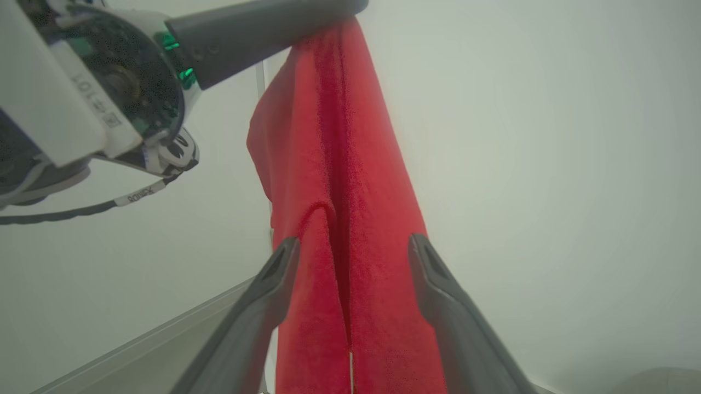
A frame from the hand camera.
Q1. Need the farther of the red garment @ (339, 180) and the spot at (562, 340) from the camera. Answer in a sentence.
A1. The spot at (562, 340) lies farther out.

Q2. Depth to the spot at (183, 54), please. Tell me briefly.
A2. Close to 4.2 in.

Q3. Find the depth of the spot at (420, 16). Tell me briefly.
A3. Roughly 21.6 in.

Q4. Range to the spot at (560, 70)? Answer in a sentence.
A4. Its depth is about 17.3 in.

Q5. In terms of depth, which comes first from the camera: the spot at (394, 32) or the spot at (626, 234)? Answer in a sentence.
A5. The nearer one is the spot at (626, 234).

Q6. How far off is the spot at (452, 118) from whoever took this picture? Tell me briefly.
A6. Depth: 22.4 in.

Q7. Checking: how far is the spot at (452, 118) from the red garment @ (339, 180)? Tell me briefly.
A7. Close to 20.6 in.

